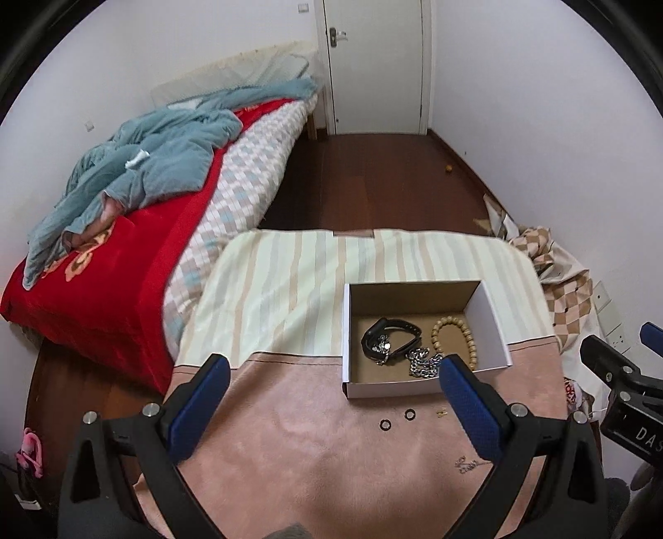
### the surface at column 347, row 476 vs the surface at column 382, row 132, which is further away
the surface at column 382, row 132

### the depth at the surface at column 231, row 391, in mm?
roughly 261 millimeters

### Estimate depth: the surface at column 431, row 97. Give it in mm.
roughly 1695 millimeters

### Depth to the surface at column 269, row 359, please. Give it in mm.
roughly 292 millimeters

